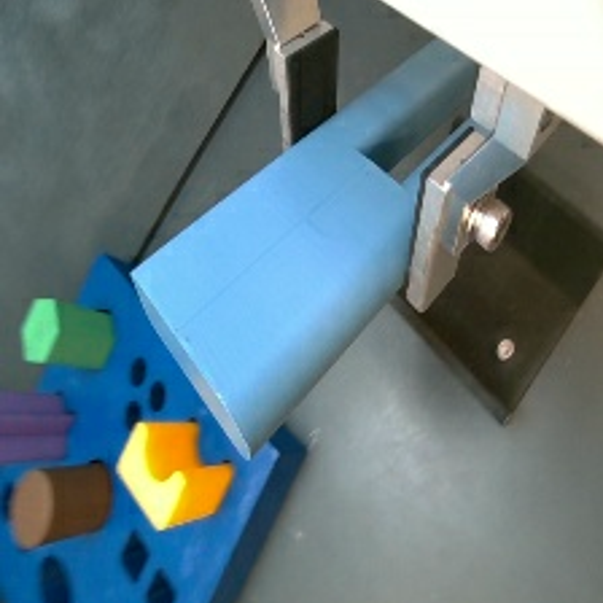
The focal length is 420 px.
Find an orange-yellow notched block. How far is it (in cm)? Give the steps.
Position in the image: (162, 464)
Opposite edges: (136, 500), (197, 451)
Span in pixels = sqrt((197 - 136)^2 + (500 - 451)^2) = 78 px
Real span: about 5.1 cm
Distance from the camera = focal length * real span / span in pixels = 420 * 5.1 / 78 = 27.5 cm
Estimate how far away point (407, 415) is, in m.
0.31
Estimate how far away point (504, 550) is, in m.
0.28
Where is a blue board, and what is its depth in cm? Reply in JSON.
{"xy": [127, 580], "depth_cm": 32.0}
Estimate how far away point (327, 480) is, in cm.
32.7
